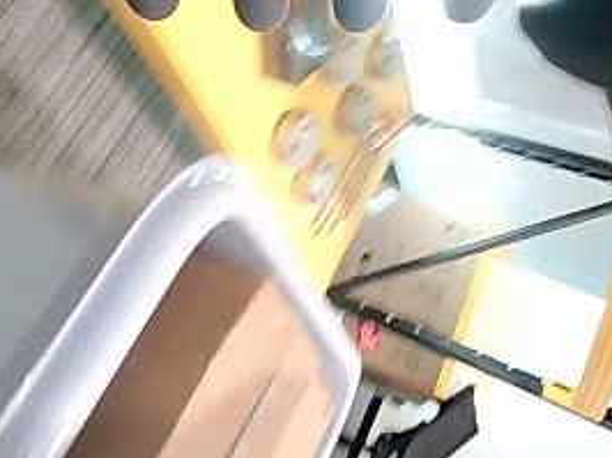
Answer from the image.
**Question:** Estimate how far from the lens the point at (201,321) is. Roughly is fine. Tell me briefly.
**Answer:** Close to 361 mm.

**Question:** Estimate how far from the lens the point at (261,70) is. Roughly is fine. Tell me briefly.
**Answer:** Close to 858 mm.

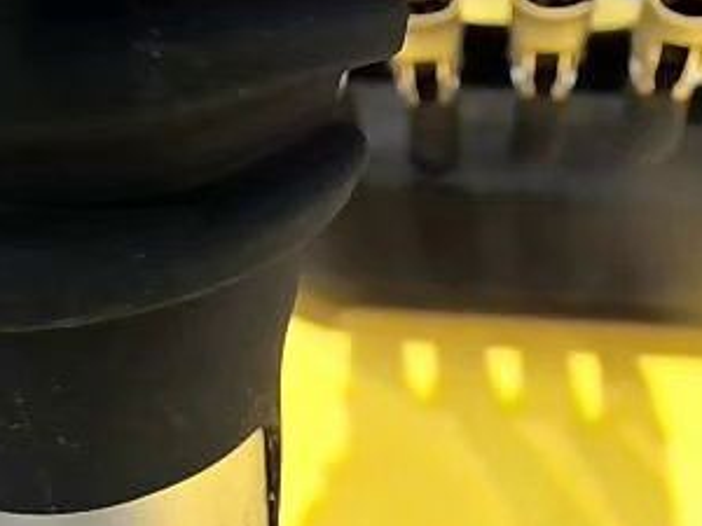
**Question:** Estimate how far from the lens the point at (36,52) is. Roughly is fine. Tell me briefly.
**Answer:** Close to 49 mm.

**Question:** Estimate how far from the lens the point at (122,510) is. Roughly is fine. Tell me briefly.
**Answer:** Close to 75 mm.

